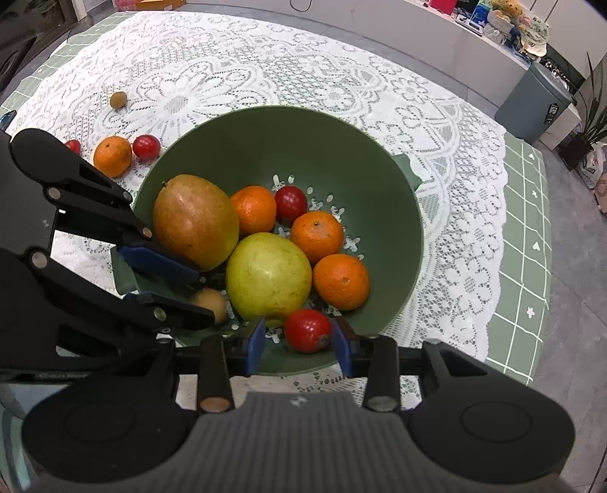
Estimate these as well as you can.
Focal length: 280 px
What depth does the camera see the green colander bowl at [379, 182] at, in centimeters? about 21.6 cm
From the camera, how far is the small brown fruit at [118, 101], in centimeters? about 29.3 cm
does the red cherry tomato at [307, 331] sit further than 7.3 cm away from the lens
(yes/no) yes
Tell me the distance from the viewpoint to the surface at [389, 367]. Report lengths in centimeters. about 7.8 cm
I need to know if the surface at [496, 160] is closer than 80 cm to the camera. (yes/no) yes
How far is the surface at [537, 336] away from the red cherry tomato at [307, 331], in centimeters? about 30.0 cm
